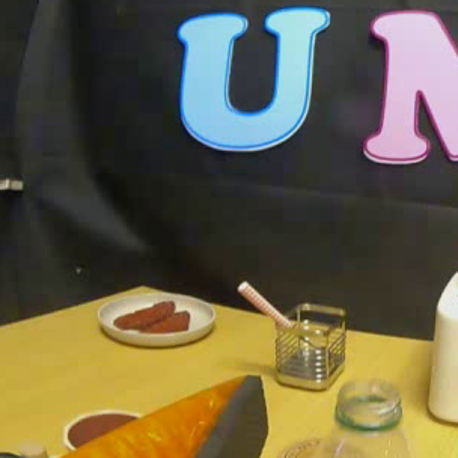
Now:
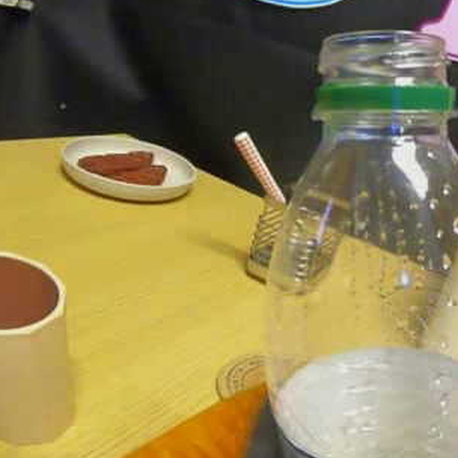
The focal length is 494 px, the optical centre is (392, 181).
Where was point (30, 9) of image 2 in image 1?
[22, 189]
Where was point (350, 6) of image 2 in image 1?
[301, 139]
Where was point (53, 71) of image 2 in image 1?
[60, 243]
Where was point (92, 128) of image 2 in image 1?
[113, 288]
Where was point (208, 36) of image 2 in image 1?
[189, 185]
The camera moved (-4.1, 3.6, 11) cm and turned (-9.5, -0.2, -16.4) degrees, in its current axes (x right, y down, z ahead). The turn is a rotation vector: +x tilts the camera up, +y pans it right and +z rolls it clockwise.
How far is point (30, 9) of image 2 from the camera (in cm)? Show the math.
Match in image 1: (22, 189)
Lens distortion: too large to triangulate
Estimated depth: about 82.9 cm
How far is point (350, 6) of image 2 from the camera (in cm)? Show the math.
Match in image 1: (301, 139)
Lens distortion: too large to triangulate
Estimated depth: about 72.7 cm
